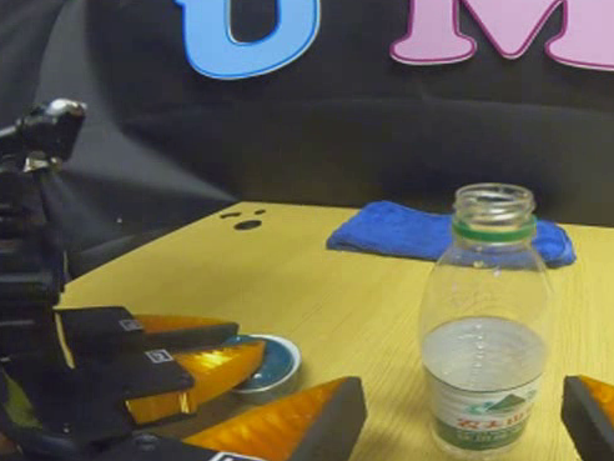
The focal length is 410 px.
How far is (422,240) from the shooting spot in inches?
21.30

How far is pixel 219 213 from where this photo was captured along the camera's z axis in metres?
0.853

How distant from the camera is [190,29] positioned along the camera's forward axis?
619 mm

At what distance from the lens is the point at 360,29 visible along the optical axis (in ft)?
1.698

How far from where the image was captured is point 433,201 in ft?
2.056

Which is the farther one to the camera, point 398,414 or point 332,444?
point 398,414

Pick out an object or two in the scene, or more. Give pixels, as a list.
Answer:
- water bottle [483, 332]

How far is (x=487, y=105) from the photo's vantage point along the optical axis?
0.490 meters

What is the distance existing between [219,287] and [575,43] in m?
0.602

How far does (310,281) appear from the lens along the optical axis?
0.507m

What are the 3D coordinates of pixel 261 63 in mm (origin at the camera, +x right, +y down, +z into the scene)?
(-99, -307, 613)

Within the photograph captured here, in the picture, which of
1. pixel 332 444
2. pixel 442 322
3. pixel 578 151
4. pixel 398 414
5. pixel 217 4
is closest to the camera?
pixel 332 444

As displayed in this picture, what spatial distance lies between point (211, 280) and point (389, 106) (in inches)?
15.22

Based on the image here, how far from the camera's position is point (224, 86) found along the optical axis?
2.226 ft

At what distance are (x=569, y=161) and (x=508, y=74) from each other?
172 millimetres

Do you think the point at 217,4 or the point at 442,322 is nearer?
the point at 442,322

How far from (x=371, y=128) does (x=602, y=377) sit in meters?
0.510

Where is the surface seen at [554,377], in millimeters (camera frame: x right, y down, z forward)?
(186, 137, 250)
